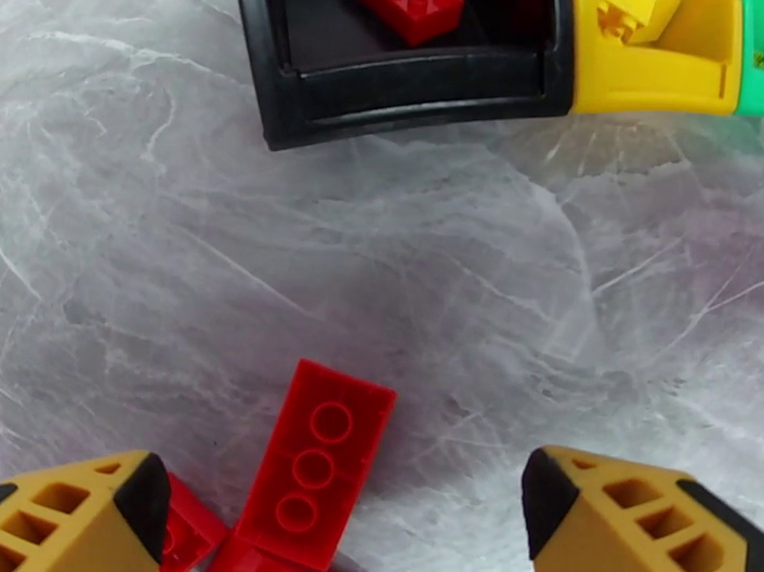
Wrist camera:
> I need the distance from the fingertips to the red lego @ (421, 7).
7.4 inches
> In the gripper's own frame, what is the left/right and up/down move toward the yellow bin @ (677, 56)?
right: 5.9 inches; up: 3.8 inches
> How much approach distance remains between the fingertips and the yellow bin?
4.5 inches
